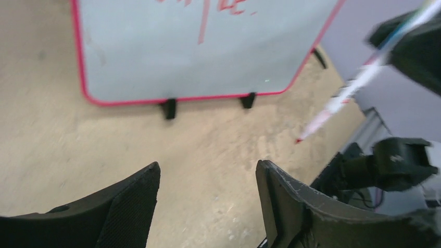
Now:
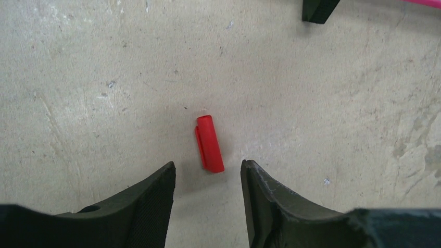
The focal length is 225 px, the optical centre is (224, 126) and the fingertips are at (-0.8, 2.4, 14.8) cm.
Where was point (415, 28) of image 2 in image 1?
[225, 107]
